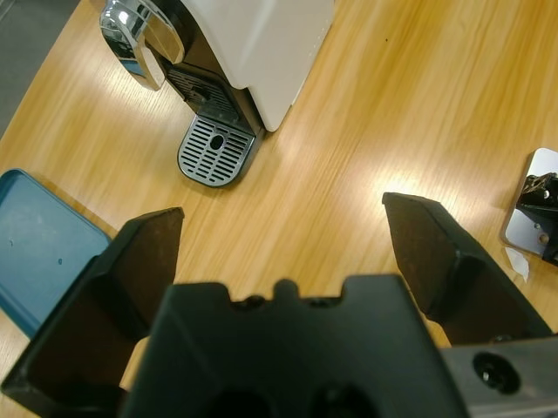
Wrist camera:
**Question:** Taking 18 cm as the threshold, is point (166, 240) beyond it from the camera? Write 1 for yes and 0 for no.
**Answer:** 0

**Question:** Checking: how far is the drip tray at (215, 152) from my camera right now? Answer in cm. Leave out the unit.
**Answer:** 30.6

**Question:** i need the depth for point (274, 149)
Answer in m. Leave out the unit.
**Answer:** 0.323

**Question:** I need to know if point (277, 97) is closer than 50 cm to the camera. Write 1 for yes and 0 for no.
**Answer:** 1

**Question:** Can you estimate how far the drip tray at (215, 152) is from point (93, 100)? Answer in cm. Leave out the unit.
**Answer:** 23.3

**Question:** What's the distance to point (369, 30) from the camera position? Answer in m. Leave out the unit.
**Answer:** 0.325

